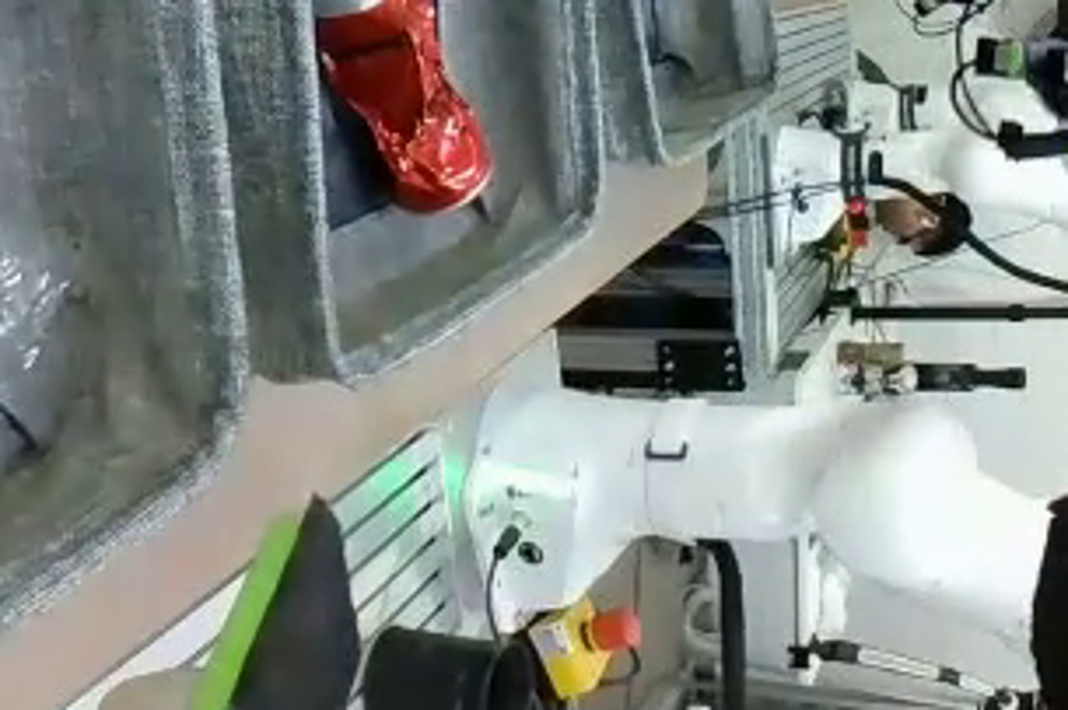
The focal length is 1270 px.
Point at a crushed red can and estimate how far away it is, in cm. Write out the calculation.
Pixel: (383, 61)
Edge pixels: (346, 101), (444, 63)
Size in the image = √((444 − 346)² + (101 − 63)²) = 105 px
Actual size ≈ 4.7 cm
Depth = focal length × actual size ÷ size in the image = 1270 × 4.7 ÷ 105 = 56.8 cm
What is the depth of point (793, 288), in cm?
225.5
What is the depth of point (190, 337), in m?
0.366
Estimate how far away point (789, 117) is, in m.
2.231
